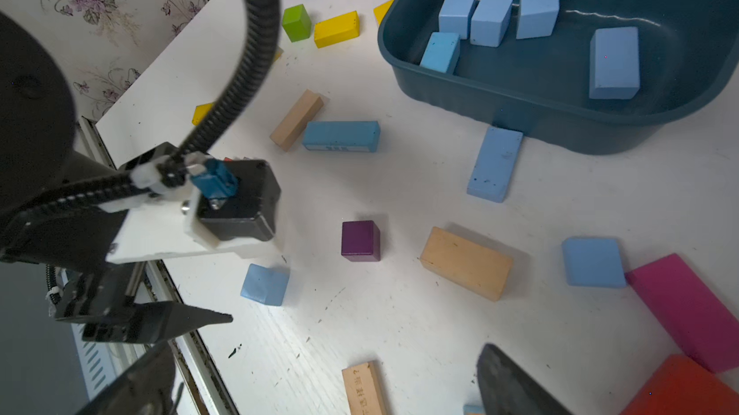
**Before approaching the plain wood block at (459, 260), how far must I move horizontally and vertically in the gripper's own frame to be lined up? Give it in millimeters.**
The in-plane displacement from the gripper axis to the plain wood block at (459, 260) amounts to 101mm to the right and 59mm down.

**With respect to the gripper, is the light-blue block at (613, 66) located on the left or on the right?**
I'm going with right.

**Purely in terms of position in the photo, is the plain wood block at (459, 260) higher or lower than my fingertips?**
The plain wood block at (459, 260) is higher in the photo.

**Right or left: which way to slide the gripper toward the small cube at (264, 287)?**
Left.

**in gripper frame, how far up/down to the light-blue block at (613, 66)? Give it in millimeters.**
For the arm to point straight at the light-blue block at (613, 66), its up/down shift in the gripper's own frame is 63mm up.

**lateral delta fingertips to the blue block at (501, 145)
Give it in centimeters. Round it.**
15cm to the right to line up with the blue block at (501, 145).

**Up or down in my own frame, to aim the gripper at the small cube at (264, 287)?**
In gripper coordinates, the vertical direction toward the small cube at (264, 287) is down.

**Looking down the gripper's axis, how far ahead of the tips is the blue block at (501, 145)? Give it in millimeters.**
193mm along the approach axis.

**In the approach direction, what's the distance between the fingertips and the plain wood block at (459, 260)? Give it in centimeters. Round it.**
Roughly 12cm.

